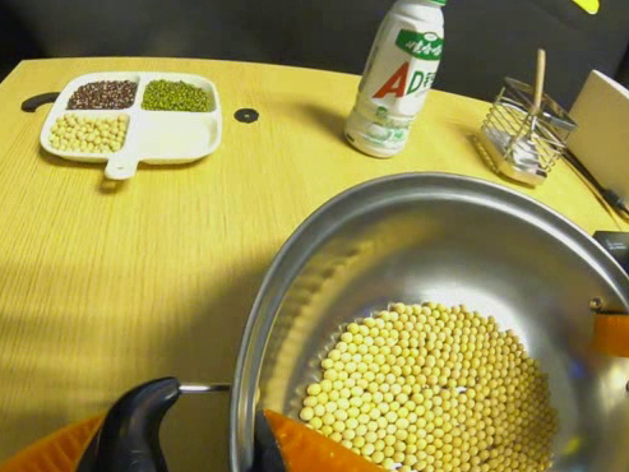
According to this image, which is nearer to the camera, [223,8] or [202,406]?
[202,406]

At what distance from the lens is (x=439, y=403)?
0.212 m

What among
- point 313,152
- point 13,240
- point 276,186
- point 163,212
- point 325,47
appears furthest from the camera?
point 325,47

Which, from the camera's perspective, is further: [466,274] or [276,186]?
[276,186]

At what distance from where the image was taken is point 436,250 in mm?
254

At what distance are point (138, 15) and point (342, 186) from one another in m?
0.389

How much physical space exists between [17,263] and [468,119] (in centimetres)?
60.9

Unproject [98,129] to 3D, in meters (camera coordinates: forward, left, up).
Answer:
(0.308, 0.182, 0.108)

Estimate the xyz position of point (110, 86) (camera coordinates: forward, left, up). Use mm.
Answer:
(362, 203, 183)

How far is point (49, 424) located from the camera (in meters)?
0.152

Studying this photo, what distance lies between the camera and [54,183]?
0.268 m

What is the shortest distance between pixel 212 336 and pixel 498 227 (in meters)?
0.194

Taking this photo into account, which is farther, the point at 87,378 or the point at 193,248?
the point at 193,248

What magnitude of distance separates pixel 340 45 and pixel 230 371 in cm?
57.1

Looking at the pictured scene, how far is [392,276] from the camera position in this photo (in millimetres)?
245

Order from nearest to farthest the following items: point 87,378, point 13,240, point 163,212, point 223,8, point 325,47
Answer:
point 87,378
point 13,240
point 163,212
point 223,8
point 325,47

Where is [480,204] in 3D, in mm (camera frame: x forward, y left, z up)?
(240, -105, 21)

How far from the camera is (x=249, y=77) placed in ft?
1.620

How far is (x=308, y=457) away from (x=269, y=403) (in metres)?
0.062

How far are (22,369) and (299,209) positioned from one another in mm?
236

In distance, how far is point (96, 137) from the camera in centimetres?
30.1

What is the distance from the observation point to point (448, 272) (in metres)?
0.263

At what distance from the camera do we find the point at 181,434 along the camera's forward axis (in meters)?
0.172
